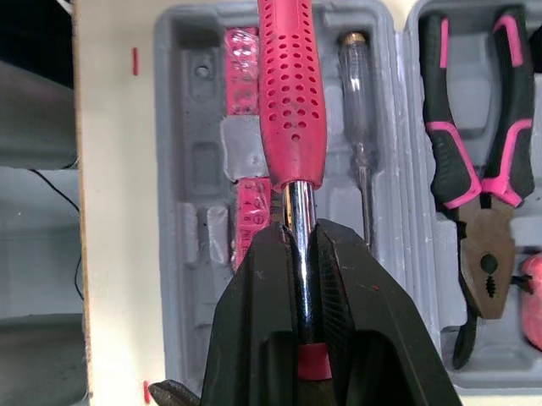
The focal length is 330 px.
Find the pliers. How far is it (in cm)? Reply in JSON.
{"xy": [480, 205], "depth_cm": 16.4}
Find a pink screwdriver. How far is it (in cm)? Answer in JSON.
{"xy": [292, 107], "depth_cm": 10.2}
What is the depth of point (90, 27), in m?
0.184
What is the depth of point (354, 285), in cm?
6.5
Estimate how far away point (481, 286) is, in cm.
16.0
